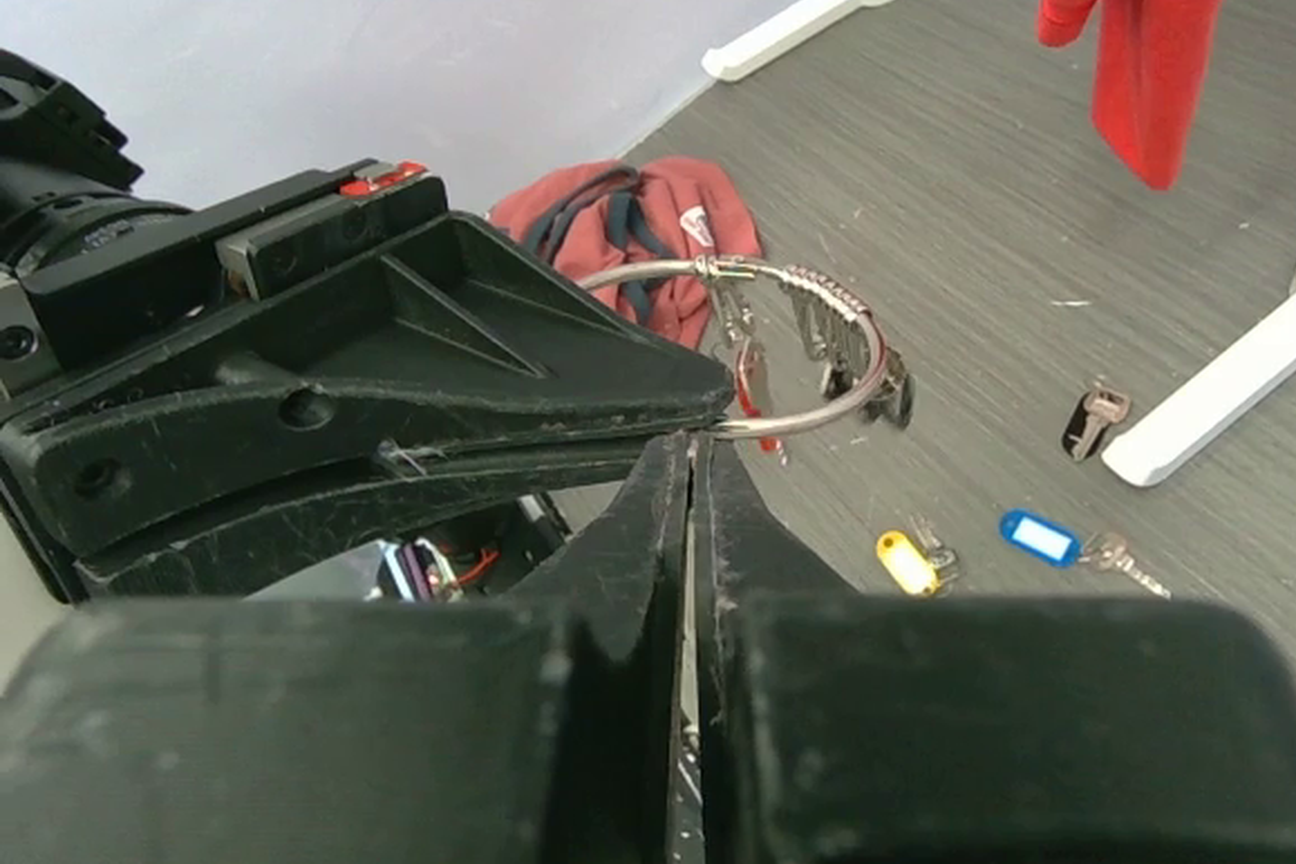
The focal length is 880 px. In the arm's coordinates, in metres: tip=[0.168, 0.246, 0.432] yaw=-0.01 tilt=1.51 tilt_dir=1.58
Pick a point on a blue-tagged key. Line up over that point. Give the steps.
Blue-tagged key: pixel (1026, 531)
Going straight down, the gripper lands at: (970, 817)
Gap right in the picture ≈ 0.060 m
Gap up in the picture ≈ 0.151 m
Picture right, in the arm's axes = (cos(yaw), sin(yaw)) = (cos(-0.01), sin(-0.01)) = (1.000, -0.010)
Picture up, in the arm's axes = (-sin(yaw), cos(yaw)) = (0.010, 1.000)
Move = gap right × picture right + gap up × picture up = 0.060 × (1.000, -0.010) + 0.151 × (0.010, 1.000) = (0.062, 0.150) m
Goal = tip + move = (0.168, 0.246) + (0.062, 0.150) = (0.230, 0.396) m
Distance to move = √(0.062² + 0.150²) = 0.162 m
Lined up already (within 0.02 m)? 0.162 ≥ 0.02, so no
